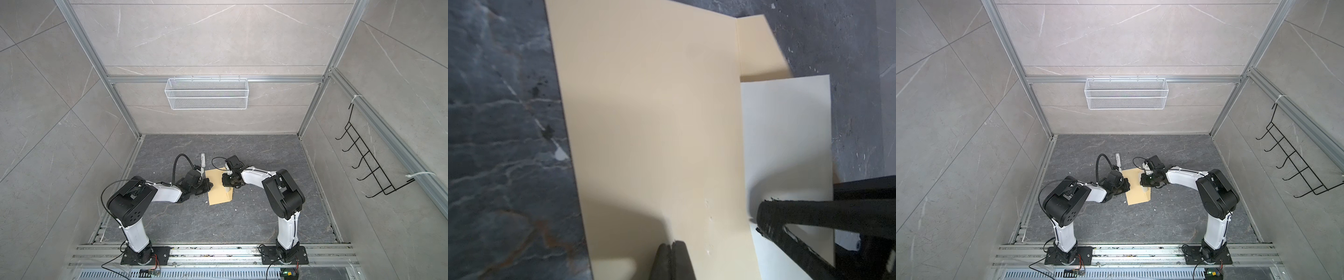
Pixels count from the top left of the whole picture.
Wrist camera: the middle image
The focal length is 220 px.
How far does the letter at (786, 137) lie from the point of view of this shot, in millimeters? Just the number.
133

Camera distance of the spot at pixel (705, 96), in millimeters? Just the number.
116

Which is nearer to us in this shot, the spot at pixel (816, 83) or the spot at pixel (570, 44)?
spot at pixel (570, 44)

The spot at pixel (754, 78) is how far from the letter at (786, 137), in millimeters? Just the number.
40

